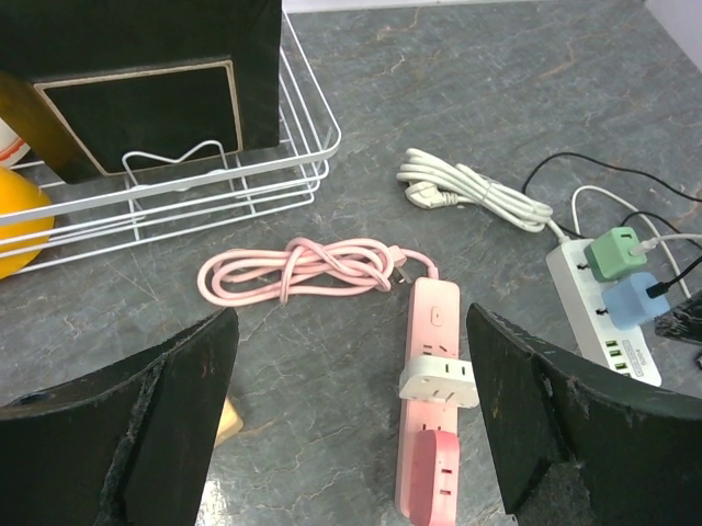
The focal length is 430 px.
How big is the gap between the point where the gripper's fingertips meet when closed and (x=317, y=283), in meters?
0.275

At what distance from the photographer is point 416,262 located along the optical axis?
447 millimetres

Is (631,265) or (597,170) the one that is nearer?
(631,265)

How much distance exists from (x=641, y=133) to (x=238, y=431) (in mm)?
630

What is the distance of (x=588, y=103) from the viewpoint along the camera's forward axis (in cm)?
59.7

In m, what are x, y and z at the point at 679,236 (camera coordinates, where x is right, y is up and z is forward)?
(0.381, 0.033, 0.501)

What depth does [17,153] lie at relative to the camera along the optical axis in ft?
1.318

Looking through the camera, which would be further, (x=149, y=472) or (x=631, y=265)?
(x=631, y=265)

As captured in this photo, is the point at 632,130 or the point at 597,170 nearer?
the point at 597,170

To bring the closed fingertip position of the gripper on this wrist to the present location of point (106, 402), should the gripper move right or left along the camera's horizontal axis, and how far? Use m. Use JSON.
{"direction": "left", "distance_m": 0.041}

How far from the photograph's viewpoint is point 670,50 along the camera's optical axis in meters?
0.682

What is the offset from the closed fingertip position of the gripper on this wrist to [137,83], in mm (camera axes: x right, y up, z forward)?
(-146, 140, 137)

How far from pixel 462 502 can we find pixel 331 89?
0.473 m

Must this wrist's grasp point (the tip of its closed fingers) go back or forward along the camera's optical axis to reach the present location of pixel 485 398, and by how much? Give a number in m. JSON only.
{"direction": "back", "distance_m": 0.021}

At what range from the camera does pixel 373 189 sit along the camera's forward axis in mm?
480

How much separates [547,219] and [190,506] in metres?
0.444

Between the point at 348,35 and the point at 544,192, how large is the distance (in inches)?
13.31

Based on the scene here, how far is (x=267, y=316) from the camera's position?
0.400 m

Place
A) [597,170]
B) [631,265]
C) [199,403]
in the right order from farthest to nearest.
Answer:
1. [597,170]
2. [631,265]
3. [199,403]

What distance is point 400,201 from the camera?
0.479 metres

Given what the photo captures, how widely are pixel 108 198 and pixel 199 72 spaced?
112 millimetres

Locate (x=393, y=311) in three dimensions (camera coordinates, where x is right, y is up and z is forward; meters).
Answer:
(0.035, -0.046, 0.420)

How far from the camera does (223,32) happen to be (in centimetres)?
27.5

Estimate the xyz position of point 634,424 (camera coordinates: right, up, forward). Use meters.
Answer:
(0.039, -0.023, 0.060)

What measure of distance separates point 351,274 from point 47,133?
258 millimetres

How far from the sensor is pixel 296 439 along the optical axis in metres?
0.358

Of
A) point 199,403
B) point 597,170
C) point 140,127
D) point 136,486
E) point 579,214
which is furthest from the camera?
point 597,170
